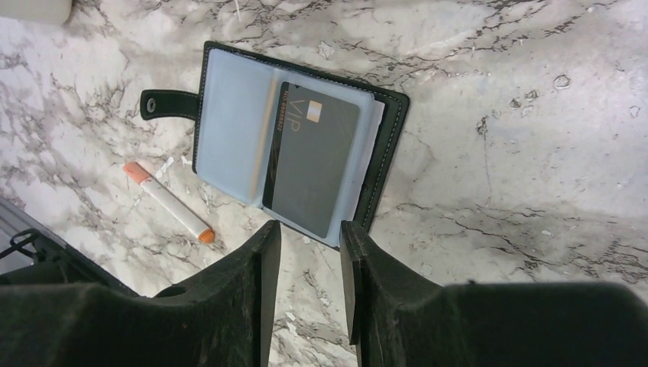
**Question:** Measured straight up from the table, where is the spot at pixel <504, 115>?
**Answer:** Around 0.000 metres

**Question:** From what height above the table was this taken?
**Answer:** Around 0.180 metres

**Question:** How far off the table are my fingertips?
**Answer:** Around 0.061 metres

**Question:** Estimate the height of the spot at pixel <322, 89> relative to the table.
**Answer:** Around 0.016 metres

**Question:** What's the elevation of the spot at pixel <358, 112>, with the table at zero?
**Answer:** Around 0.016 metres

